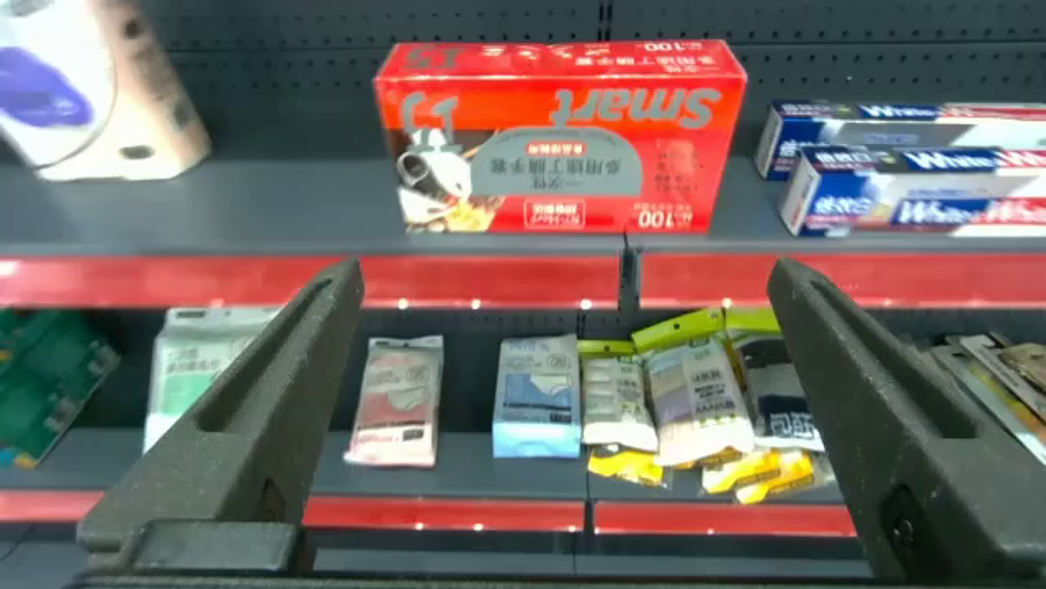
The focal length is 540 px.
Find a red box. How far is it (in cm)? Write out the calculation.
Pixel: (558, 138)
Endpoints: (388, 136), (731, 136)
Apparent size = 731 - 388 = 343 px
True size ≈ 23.1 cm
Distance = focal length · true size / apparent size = 540 · 23.1 / 343 = 36.4 cm
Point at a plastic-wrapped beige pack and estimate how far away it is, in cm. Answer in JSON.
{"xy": [100, 121], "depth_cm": 46.3}
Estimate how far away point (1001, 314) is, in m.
0.80
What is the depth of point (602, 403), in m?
0.75
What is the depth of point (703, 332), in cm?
76.9
